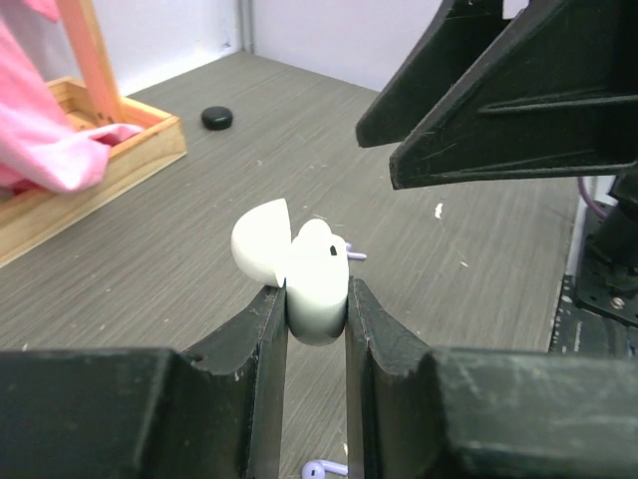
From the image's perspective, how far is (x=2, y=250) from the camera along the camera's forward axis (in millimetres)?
373

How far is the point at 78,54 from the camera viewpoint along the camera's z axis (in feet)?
1.587

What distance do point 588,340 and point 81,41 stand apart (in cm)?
64.4

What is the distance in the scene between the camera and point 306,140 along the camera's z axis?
590 mm

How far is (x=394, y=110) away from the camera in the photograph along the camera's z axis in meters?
0.194

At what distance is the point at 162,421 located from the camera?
0.038 metres

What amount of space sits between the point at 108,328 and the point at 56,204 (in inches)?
6.23

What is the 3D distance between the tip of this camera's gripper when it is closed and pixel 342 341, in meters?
0.208

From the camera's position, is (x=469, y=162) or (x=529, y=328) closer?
(x=469, y=162)

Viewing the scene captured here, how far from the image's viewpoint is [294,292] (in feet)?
0.395

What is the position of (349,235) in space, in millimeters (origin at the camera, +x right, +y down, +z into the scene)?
(34, -8, 444)

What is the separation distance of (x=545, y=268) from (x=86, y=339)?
0.461 meters

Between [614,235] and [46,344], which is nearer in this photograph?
[46,344]

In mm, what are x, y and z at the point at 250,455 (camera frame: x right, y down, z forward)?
(-13, 40, 73)

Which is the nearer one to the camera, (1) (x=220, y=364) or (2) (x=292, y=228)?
(1) (x=220, y=364)

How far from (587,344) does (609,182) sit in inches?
12.57

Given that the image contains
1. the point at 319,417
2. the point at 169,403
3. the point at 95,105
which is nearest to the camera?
the point at 169,403

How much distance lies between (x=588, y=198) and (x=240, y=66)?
2.146 ft

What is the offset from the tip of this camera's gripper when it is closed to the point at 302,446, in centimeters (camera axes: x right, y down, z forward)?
(-1.0, 13.0, 12.9)

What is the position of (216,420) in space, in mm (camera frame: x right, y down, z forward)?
(-14, 25, 54)

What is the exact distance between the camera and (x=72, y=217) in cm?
42.2

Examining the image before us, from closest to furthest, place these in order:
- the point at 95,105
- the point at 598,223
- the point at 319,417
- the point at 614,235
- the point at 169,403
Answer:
the point at 169,403, the point at 319,417, the point at 614,235, the point at 598,223, the point at 95,105

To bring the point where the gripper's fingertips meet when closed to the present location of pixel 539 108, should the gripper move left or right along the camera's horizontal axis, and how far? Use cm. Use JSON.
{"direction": "right", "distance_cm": 7.4}

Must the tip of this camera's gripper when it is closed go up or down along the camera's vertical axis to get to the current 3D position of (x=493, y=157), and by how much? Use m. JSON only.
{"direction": "up", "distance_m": 0.047}

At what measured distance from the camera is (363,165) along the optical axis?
552mm

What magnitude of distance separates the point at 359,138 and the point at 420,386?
0.172 metres

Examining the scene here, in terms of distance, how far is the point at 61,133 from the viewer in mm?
462
